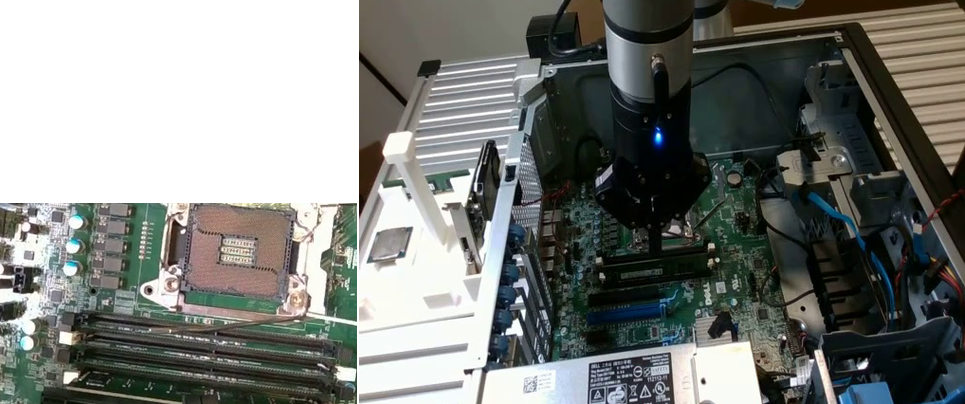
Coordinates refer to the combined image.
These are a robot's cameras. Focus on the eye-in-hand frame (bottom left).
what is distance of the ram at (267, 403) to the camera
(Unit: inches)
7.6 in.

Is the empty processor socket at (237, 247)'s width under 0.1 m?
Yes.

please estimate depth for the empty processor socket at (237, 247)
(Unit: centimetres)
20.7 cm.

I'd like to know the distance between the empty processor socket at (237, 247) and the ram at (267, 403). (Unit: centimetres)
8.6 cm.

